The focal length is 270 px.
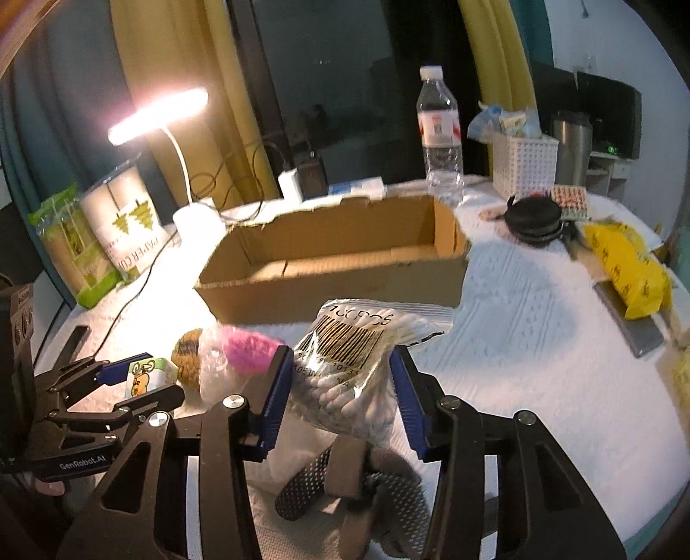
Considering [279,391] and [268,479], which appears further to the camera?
[268,479]

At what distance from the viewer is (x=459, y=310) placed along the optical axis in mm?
234

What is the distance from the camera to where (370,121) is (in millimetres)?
792

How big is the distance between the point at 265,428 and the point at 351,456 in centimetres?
9.6

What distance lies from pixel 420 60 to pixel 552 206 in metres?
0.832

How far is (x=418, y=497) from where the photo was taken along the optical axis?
0.347ft

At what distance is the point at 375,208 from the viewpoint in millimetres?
299

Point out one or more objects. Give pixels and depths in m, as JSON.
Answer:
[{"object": "crinkly cotton-swab bag", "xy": [345, 366], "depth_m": 0.112}]

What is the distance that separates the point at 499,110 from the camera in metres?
0.317

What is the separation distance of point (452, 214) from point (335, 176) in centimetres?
74.1

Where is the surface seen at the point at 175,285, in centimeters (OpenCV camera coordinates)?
(-27.2, 0.6, 37.8)

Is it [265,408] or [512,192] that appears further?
[512,192]

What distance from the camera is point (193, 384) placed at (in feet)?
0.675

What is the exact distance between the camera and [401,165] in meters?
0.918

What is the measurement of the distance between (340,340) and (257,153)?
625mm

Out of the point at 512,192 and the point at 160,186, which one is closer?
the point at 512,192

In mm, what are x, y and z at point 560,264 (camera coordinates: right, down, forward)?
(265, -21, 239)

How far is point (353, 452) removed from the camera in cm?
13.7
